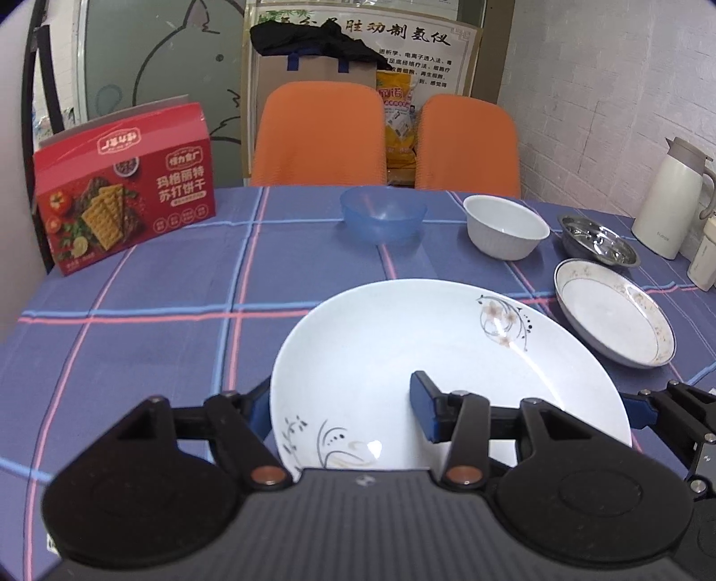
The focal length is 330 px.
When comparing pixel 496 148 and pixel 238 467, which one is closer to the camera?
pixel 238 467

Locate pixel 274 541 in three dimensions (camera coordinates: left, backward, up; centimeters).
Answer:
(1.5, -4.2, -4.0)

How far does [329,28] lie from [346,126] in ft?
1.797

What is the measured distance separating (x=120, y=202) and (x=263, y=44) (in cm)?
94.8

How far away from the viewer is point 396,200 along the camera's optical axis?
0.425 metres

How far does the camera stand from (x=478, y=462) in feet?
0.212

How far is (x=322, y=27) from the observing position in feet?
3.050

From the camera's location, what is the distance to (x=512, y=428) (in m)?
0.097

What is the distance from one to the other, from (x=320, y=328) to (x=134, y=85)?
1.591 m

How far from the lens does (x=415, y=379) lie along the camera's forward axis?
14.6cm

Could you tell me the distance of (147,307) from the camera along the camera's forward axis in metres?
0.262

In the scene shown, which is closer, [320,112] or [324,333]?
[324,333]

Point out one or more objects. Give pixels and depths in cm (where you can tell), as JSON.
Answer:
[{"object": "smaller rimmed plate", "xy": [613, 313], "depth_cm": 32.3}, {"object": "steel bowl", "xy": [597, 241], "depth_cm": 42.5}, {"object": "red cracker box", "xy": [123, 187], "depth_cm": 28.8}, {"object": "blue bowl", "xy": [383, 214]}, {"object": "white bowl", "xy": [506, 228]}, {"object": "blue checked tablecloth", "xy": [156, 313], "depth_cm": 25.8}]

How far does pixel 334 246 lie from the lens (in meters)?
0.370

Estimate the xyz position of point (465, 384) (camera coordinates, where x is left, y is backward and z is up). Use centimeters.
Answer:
(-5.1, -16.9, -4.7)

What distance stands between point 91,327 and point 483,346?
330 millimetres

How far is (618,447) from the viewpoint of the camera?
5.7 cm
